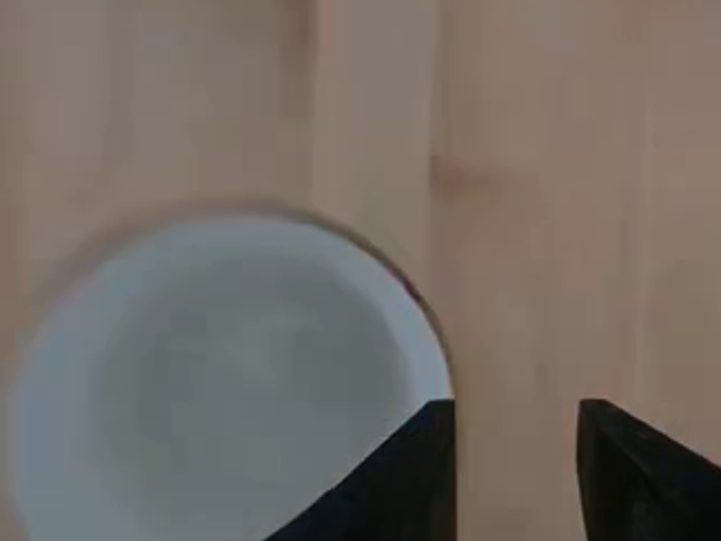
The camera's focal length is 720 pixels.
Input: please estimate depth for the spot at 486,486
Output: 0.269 m.
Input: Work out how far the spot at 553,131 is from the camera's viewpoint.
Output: Its depth is about 0.281 m.
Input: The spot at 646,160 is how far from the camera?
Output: The camera is 0.284 m from the spot at 646,160.
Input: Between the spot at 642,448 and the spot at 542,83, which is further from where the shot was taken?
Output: The spot at 542,83, I'd say.
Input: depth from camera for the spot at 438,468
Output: About 0.079 m.
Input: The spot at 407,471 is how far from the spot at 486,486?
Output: The distance is about 0.206 m.
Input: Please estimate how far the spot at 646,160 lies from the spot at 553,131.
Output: About 0.041 m apart.
